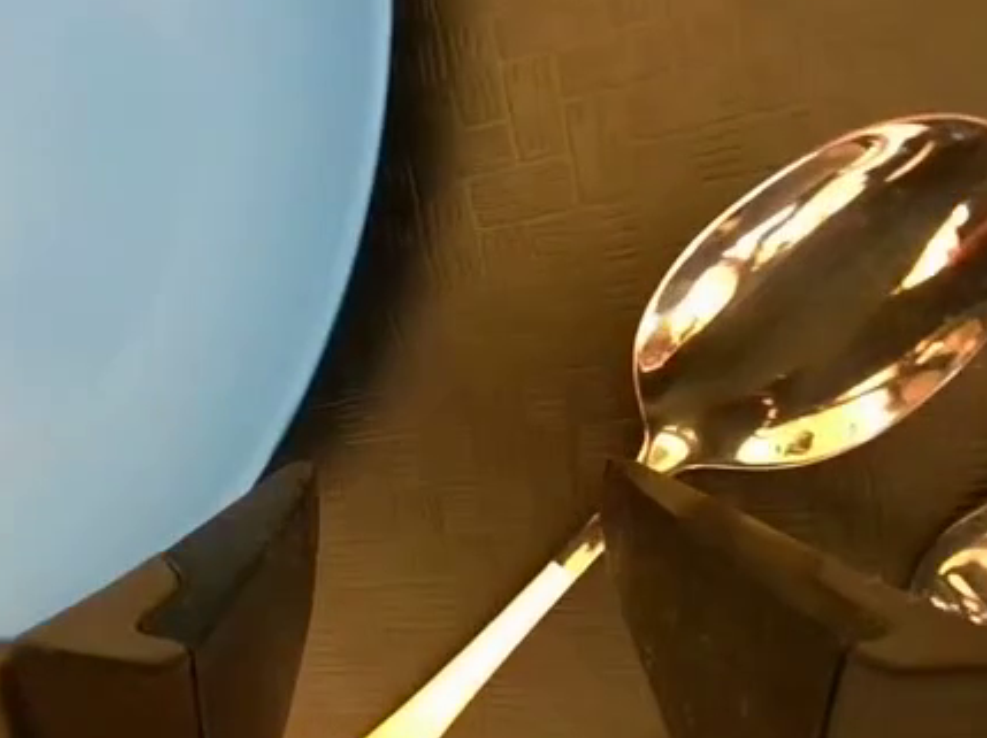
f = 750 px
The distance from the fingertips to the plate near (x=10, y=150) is 111 millimetres.
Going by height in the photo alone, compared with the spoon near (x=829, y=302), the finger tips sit lower.
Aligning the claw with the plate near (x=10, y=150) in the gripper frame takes 84 millimetres to the left and 45 millimetres up.
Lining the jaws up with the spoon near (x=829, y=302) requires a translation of 49 millimetres to the right and 30 millimetres up.
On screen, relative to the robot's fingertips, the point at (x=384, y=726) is lower.
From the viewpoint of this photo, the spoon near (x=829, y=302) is 99 millimetres away.
